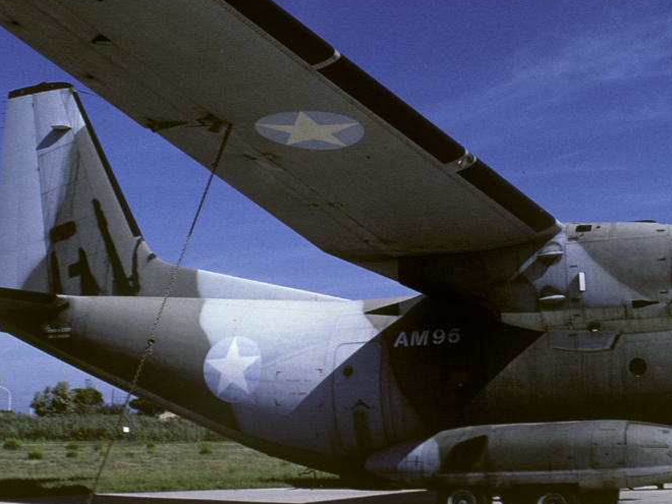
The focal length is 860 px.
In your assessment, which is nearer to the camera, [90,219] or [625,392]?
[625,392]

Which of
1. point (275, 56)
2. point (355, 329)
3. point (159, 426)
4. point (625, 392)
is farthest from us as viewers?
point (159, 426)

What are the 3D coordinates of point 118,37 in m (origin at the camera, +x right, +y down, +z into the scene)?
(-2.05, -2.05, 8.38)

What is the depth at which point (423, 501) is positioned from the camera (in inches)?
676

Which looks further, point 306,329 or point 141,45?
point 306,329

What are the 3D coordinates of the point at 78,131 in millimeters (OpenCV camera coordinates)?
(-4761, -2256, 16604)

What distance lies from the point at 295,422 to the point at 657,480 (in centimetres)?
564

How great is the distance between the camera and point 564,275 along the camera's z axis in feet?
36.2

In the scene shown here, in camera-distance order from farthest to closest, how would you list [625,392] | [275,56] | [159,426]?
[159,426]
[625,392]
[275,56]

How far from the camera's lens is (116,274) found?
15.8m

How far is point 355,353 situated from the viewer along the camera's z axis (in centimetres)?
1366

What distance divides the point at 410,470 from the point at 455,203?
420 centimetres

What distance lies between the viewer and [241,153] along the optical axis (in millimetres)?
10617

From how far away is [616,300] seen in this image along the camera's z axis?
10769mm

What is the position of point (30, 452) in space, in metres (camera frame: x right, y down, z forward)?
(-11.36, 7.50, 33.98)

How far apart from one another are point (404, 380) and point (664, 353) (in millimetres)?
3819

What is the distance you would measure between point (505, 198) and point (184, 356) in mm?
6620

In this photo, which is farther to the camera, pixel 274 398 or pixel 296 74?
pixel 274 398

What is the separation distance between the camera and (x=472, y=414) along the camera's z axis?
41.0 ft

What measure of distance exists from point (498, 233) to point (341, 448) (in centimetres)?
466

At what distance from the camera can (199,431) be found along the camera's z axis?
58857 mm

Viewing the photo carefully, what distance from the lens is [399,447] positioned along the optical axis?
12.8m

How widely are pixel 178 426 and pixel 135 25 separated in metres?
54.4
